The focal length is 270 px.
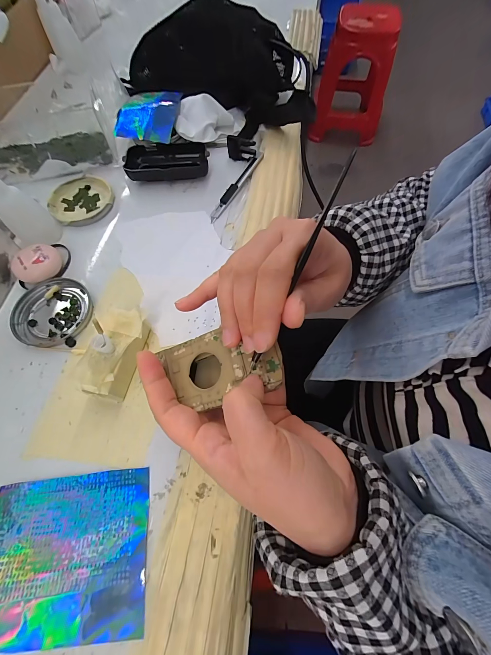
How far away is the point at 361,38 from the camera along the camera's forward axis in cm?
134.0

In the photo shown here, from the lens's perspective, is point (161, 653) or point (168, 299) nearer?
point (161, 653)

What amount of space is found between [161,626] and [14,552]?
126 mm

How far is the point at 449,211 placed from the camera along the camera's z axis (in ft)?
0.697

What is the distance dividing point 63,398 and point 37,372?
4.2cm

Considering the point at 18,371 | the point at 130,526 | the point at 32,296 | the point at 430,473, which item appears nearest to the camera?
the point at 430,473

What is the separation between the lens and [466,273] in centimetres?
18.0

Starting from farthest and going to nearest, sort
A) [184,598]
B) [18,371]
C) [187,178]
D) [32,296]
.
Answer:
1. [187,178]
2. [32,296]
3. [18,371]
4. [184,598]

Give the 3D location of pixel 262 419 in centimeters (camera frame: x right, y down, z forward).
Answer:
(0.9, 4.5, 13.2)

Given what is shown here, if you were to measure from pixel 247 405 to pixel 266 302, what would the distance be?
2.15 inches

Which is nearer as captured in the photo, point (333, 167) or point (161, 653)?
point (161, 653)

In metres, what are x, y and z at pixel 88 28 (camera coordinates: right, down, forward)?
(-0.344, -0.656, 0.588)

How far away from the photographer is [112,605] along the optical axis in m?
0.191

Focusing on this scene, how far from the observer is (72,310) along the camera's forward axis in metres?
0.291

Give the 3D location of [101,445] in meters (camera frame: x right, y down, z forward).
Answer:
(-0.126, 0.104, 0.235)

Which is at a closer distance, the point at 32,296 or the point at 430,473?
the point at 430,473

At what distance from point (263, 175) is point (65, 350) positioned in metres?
0.326

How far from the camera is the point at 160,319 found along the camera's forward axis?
0.944 ft

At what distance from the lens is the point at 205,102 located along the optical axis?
398 millimetres

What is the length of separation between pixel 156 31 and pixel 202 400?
564 millimetres

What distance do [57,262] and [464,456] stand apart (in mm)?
391

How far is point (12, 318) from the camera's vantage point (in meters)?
0.287

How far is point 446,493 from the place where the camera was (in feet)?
0.494
